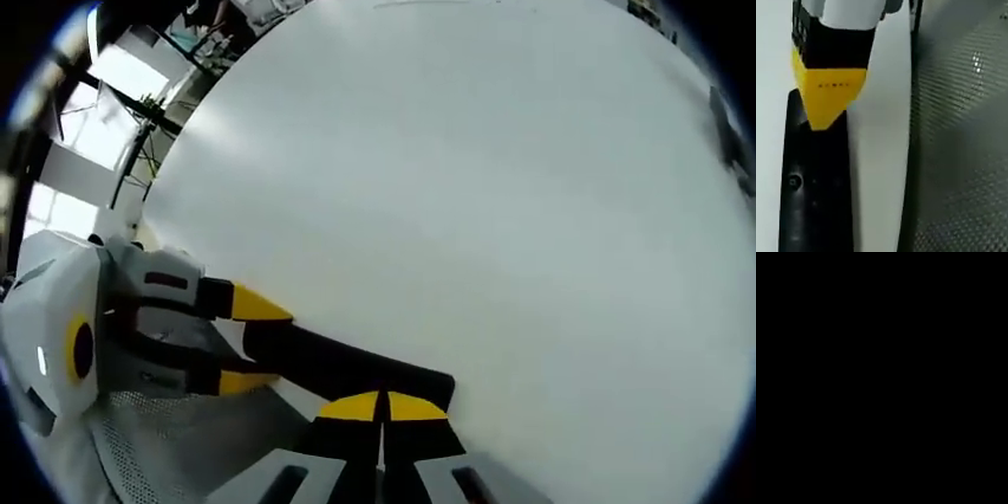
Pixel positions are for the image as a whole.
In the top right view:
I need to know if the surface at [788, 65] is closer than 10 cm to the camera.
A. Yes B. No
B.
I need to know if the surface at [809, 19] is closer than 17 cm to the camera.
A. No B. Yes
B.
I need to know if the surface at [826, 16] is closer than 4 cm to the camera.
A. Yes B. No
B.
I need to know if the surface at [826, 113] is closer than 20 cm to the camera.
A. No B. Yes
B.
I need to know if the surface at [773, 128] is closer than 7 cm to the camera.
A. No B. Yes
A.
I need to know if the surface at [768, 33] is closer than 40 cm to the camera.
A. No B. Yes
B.
